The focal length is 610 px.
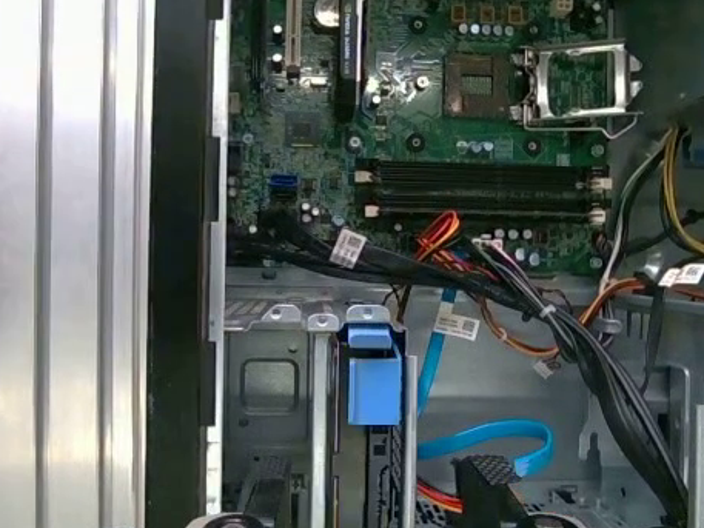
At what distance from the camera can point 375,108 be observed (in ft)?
1.243

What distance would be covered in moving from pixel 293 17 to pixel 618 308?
0.264 metres

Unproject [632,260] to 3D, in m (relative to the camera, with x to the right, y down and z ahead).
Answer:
(0.185, -0.002, 0.405)

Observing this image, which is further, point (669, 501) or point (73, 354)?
point (73, 354)

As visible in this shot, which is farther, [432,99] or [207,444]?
[432,99]

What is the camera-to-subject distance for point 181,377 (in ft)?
0.726

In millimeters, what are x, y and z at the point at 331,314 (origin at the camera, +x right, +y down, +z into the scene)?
(-8, 20, 243)

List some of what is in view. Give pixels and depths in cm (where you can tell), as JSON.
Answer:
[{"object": "floppy blue wire", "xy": [507, 427]}, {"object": "disk", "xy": [368, 479], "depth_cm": 24.9}]

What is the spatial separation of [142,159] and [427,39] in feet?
0.651

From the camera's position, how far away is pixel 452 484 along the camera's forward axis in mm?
406

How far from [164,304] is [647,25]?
32.2 cm

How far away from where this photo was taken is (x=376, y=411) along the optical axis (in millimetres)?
244

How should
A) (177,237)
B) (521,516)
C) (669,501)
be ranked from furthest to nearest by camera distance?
(669,501)
(177,237)
(521,516)

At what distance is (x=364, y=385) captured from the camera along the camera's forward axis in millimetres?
243

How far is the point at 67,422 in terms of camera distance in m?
0.390

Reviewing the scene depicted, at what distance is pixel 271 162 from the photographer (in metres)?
0.376

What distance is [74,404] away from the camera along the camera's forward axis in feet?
1.280

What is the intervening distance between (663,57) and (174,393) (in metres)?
0.317
